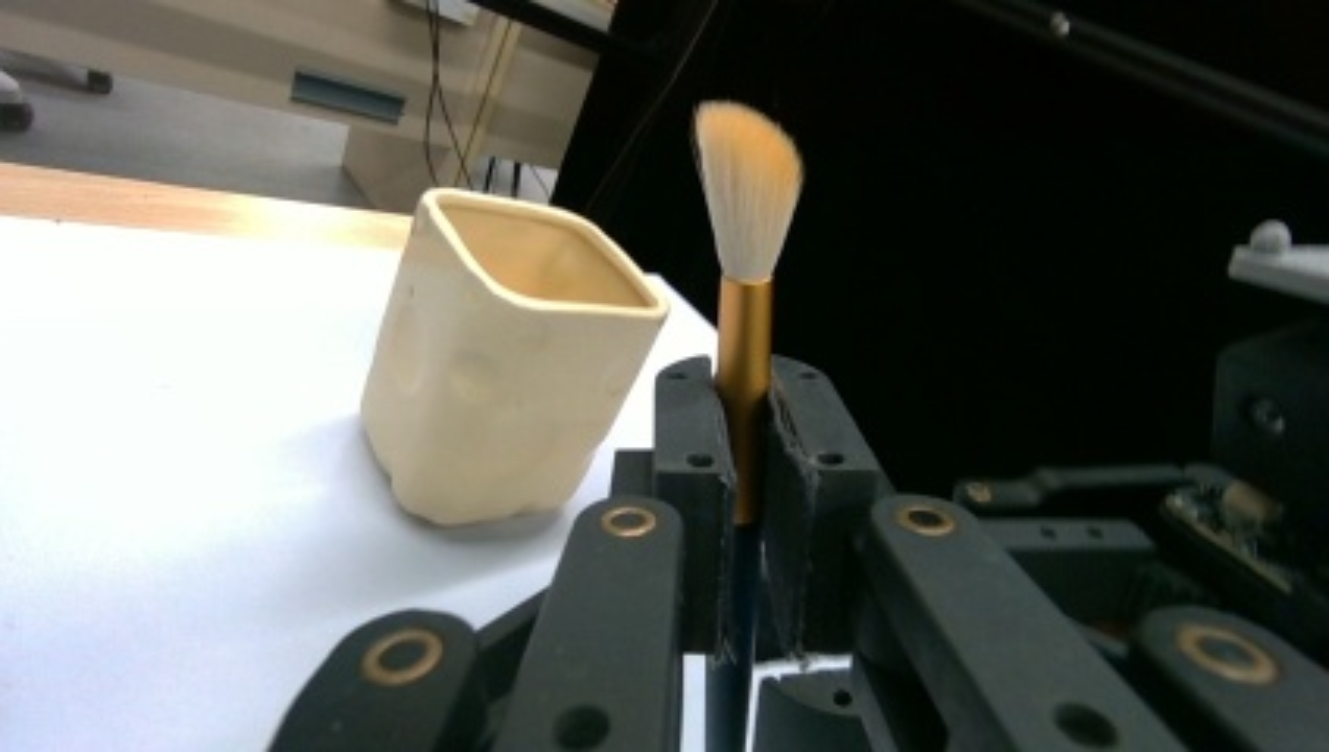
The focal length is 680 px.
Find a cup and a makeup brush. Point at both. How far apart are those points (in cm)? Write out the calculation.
Cup: at (525, 318), depth ≈ 21.1 cm
Makeup brush: at (750, 164), depth ≈ 8.7 cm
Gap in the image plane ≈ 5.5 cm
Depth gap = 21.1 − 8.7 = 12.4 cm
Total distance = √(gap in the image plane² + depth gap²) = √(5.5² + 12.4²) = 13.6 cm
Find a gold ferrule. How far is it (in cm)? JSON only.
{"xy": [744, 296], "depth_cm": 9.3}
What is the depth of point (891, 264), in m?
1.003
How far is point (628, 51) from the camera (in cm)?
129.8
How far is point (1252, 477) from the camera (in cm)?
13.6
